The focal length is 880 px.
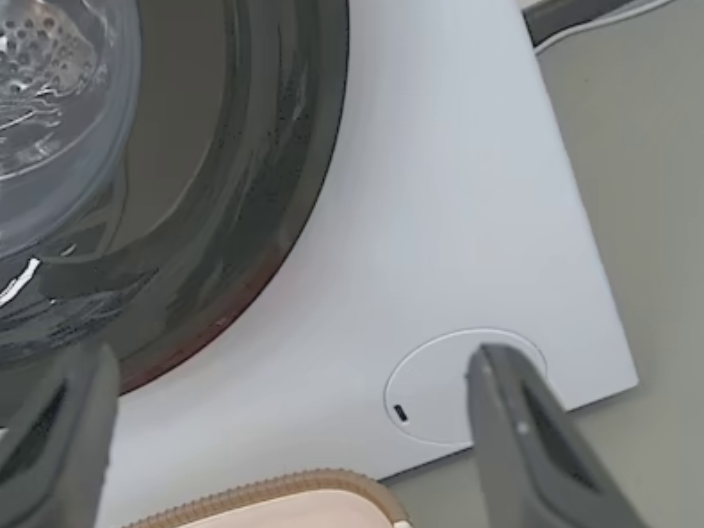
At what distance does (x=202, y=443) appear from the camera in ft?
1.912

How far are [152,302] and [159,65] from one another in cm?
13.0

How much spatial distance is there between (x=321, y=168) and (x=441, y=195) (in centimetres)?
8.3

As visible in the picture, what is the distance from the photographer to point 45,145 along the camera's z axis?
449 mm

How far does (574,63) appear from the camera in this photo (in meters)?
0.949

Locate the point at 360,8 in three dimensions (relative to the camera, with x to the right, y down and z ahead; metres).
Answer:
(0.003, -0.119, 0.421)

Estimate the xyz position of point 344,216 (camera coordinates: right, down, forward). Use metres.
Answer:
(-0.005, -0.025, 0.488)

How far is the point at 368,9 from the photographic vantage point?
1.382 feet

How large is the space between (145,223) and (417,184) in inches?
5.73

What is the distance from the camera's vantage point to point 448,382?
572mm

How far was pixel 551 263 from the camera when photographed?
0.524 meters

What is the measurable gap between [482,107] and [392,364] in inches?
7.01

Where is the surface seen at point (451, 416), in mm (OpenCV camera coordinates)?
(65, 102, 592)

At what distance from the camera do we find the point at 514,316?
545 millimetres

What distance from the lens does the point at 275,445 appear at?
0.590 metres

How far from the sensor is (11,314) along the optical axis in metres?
0.476

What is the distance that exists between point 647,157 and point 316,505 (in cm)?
45.5
